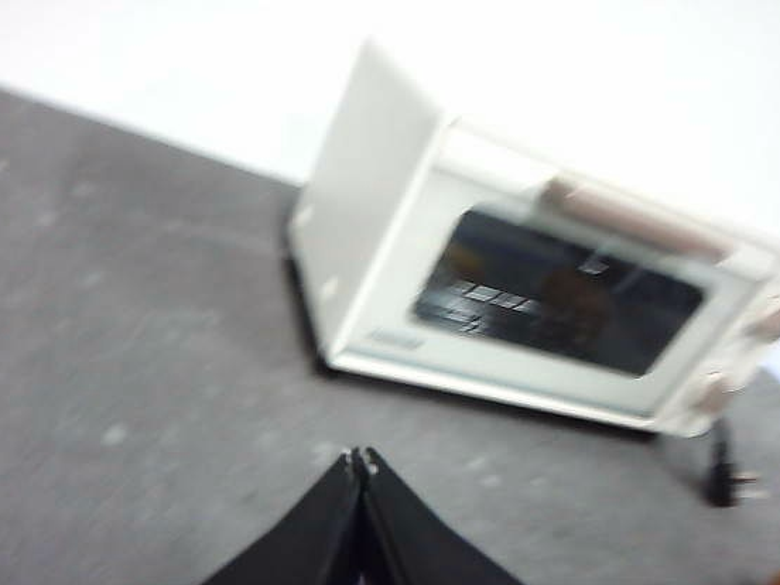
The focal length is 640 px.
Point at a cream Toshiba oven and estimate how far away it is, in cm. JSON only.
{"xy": [472, 267], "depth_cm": 41.5}
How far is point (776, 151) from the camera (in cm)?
91.7
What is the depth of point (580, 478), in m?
0.495
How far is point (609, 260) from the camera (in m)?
0.437
